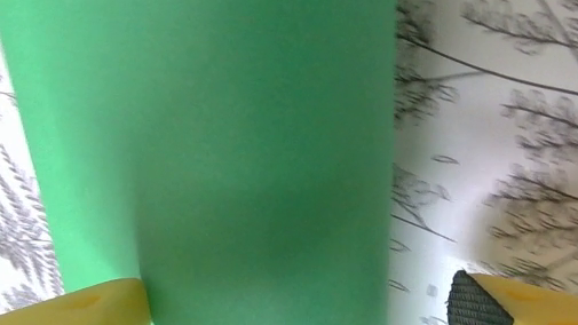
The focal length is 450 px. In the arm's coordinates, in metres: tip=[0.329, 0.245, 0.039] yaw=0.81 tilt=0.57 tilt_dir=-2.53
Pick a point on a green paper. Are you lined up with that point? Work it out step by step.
Green paper: at (192, 2)
Going straight down, the gripper lands at: (302, 295)
Offset right in the picture ≈ -0.009 m
Offset up in the picture ≈ 0.059 m
Picture right, in the arm's axes = (cos(yaw), sin(yaw)) = (cos(0.81), sin(0.81)) = (0.689, 0.724)
Picture up, in the arm's axes = (-sin(yaw), cos(yaw)) = (-0.724, 0.689)
Move = offset right × picture right + offset up × picture up = -0.009 × (0.689, 0.724) + 0.059 × (-0.724, 0.689) = (-0.049, 0.034) m
New position = tip + move = (0.329, 0.245) + (-0.049, 0.034) = (0.280, 0.279) m
Distance to move = √((-0.049)² + 0.034²) = 0.060 m
Lined up (within 0.02 m)? 0.060 ≥ 0.02, so no
